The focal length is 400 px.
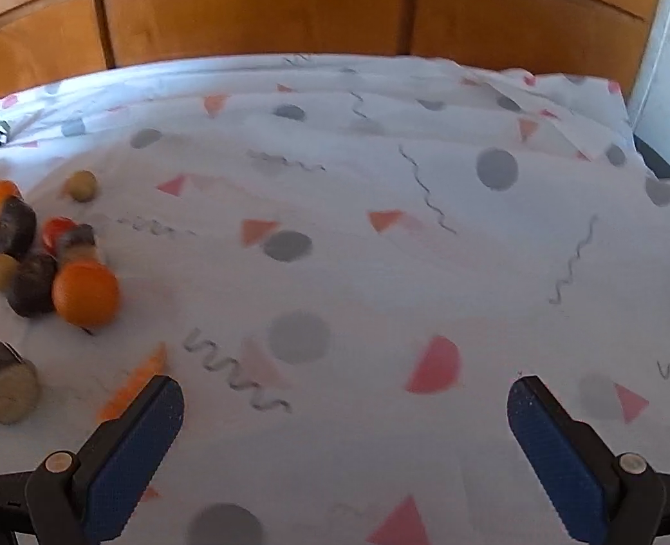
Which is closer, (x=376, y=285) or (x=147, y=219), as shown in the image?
(x=376, y=285)

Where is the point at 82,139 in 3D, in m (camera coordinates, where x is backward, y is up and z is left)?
(-0.330, 0.134, 0.261)

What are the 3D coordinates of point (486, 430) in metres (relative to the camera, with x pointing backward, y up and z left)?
(-0.165, -0.074, -0.071)

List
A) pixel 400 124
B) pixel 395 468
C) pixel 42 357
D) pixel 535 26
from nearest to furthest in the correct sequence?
pixel 395 468 < pixel 42 357 < pixel 400 124 < pixel 535 26

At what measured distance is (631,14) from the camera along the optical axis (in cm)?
36.3

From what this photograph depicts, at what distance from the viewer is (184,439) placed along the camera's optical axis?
0.521ft

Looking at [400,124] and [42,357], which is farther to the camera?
[400,124]

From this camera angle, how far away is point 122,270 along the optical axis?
228 millimetres

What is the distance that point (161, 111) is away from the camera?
1.118ft

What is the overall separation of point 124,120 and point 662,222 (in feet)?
1.610

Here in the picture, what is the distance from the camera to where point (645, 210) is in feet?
0.753

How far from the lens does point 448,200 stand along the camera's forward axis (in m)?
0.281

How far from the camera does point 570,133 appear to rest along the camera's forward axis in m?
0.354

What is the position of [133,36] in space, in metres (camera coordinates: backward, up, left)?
(-0.397, 0.302, 0.264)

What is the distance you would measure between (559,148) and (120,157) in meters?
0.428

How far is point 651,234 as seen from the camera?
0.229 m

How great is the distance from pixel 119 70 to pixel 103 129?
0.485ft

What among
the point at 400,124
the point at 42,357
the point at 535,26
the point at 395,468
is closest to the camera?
the point at 395,468

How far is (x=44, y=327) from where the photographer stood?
0.192 meters

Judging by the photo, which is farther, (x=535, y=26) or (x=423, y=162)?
(x=535, y=26)

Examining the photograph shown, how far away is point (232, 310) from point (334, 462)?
0.099 metres

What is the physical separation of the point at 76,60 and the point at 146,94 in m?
0.160

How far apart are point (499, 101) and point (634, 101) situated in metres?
0.295
